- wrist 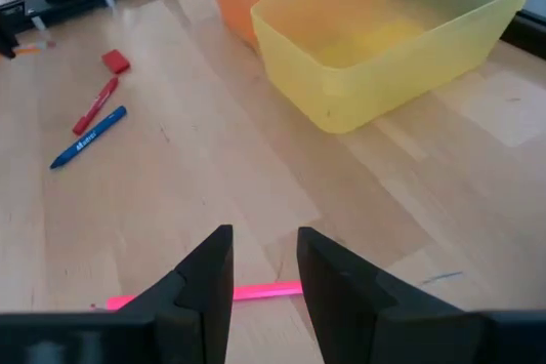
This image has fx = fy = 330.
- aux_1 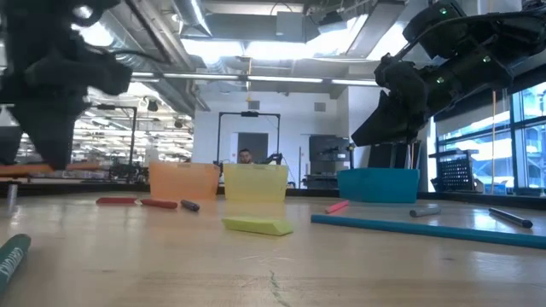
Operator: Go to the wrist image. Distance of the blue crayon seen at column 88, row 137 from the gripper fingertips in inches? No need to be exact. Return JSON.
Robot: {"value_in": 10}
